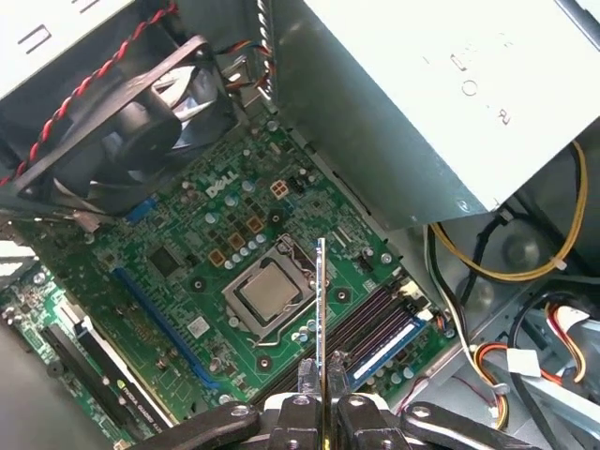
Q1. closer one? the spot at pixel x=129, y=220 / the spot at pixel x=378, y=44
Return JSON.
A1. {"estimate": "spot at pixel x=378, y=44"}

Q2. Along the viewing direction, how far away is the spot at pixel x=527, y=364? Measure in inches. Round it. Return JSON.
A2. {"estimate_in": 8}

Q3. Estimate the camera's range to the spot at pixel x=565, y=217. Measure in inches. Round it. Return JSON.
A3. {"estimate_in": 10}

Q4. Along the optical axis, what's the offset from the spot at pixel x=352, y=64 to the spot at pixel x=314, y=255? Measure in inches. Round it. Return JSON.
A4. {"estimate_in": 5}

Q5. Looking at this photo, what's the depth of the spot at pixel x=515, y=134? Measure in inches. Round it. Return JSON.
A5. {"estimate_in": 6}

